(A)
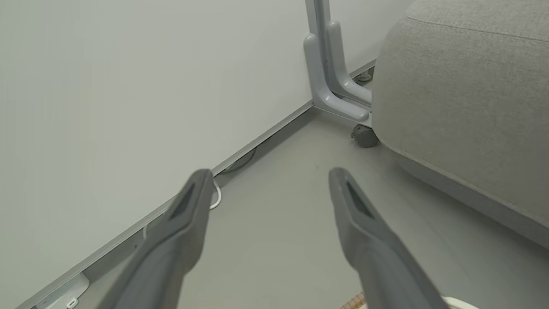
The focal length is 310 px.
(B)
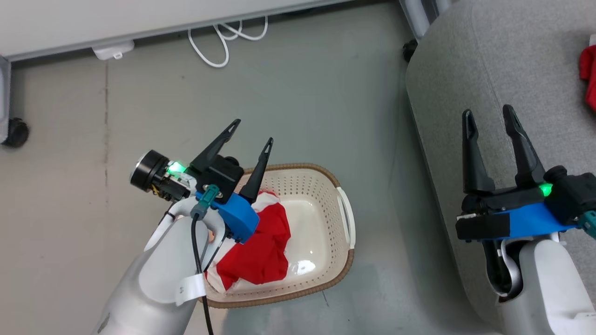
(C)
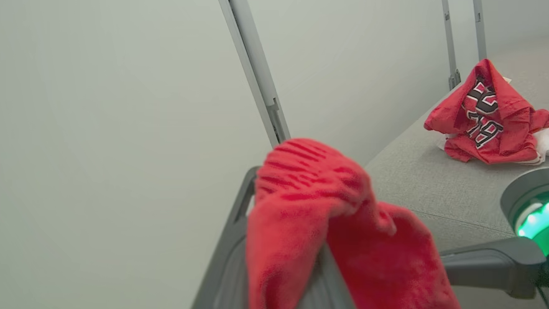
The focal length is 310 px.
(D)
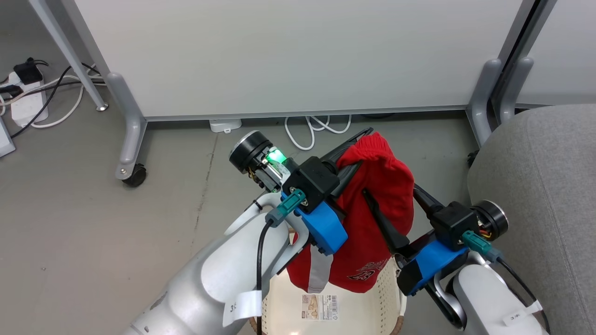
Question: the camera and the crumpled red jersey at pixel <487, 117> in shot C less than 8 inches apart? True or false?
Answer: false

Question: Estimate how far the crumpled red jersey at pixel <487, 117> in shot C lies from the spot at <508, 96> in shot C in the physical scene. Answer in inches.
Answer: 1.7

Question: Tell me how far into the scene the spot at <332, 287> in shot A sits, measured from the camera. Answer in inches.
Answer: 19.7

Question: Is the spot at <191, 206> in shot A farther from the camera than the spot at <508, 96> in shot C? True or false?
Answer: false

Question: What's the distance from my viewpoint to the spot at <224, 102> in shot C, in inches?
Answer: 27.7

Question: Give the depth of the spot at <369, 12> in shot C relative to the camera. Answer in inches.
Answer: 40.0

